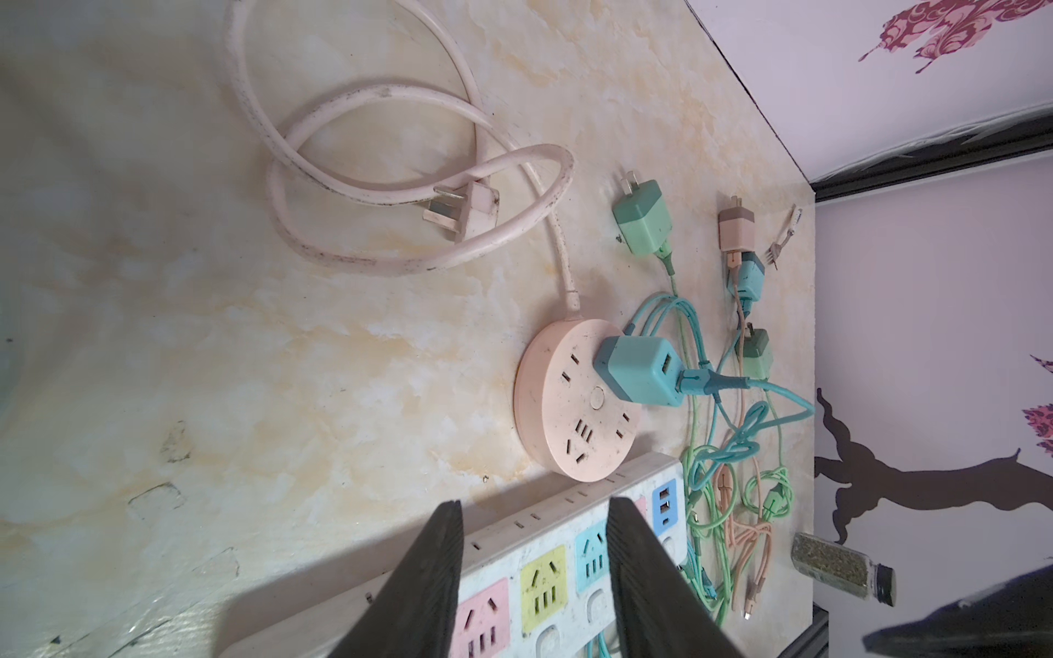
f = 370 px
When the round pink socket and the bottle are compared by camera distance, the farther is the bottle.
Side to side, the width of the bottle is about 54 millimetres.
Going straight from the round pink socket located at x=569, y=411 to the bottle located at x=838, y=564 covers 555 millimetres.
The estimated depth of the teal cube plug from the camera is 218 millimetres.
